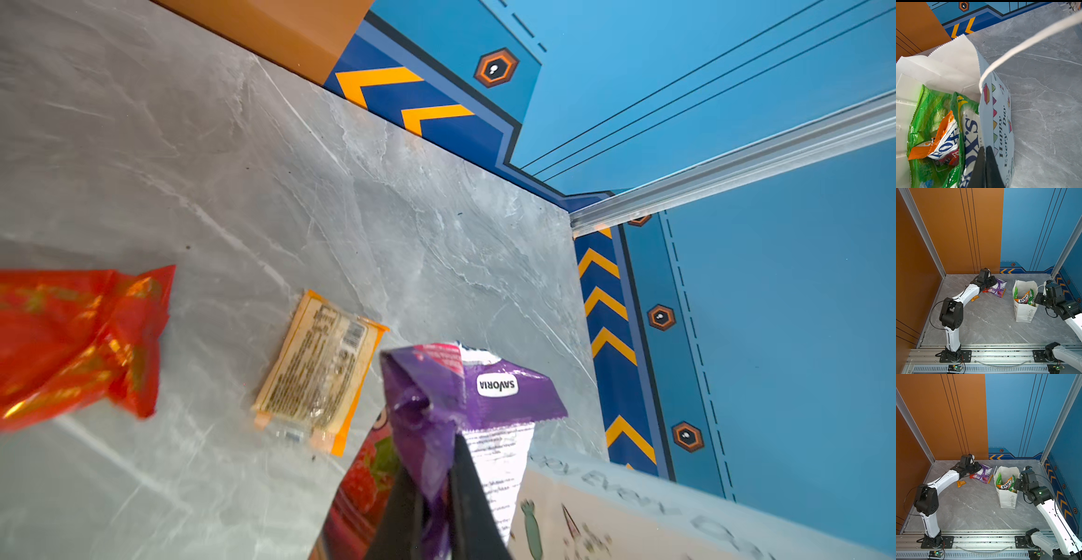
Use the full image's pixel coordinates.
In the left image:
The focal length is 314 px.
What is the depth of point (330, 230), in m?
0.287
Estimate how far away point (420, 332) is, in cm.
33.3
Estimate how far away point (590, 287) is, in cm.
70.1
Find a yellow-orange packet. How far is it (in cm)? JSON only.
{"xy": [320, 379], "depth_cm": 24.1}
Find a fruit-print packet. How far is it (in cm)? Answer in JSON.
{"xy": [363, 479], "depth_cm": 9.2}
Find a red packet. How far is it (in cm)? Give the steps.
Pixel: (77, 340)
Opposite edges: (85, 271), (89, 405)
Size in pixels = √((89 - 85)² + (405 - 271)²) = 134 px
Real size ≈ 6.7 cm
Depth = focal length · real size / size in pixels = 314 · 6.7 / 134 = 15.7 cm
